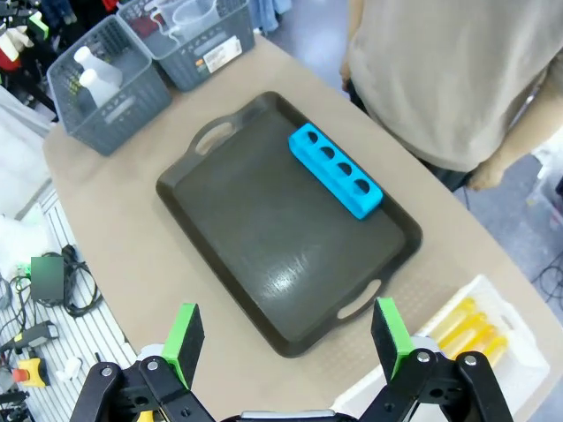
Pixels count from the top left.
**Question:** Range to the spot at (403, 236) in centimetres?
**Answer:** 48.4 centimeters

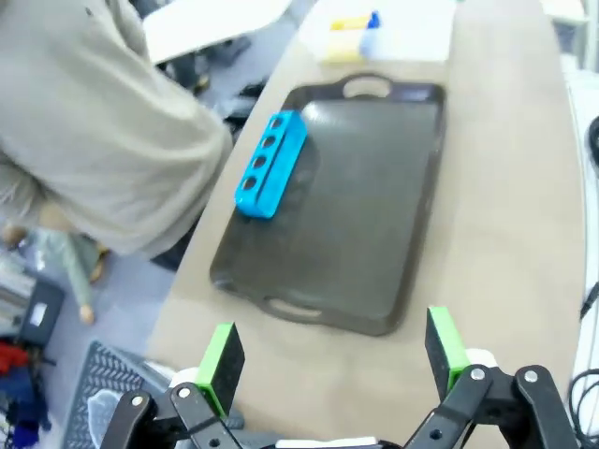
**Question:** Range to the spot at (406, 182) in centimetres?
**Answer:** 45.6 centimeters

